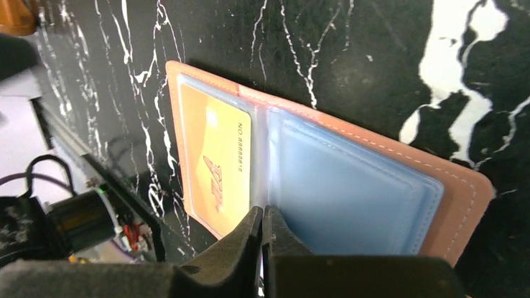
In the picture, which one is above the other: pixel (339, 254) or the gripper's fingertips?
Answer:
The gripper's fingertips.
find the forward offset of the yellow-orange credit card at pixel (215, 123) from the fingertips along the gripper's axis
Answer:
Roughly 34 millimetres.
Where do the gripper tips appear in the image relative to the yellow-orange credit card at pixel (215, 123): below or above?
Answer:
Below.
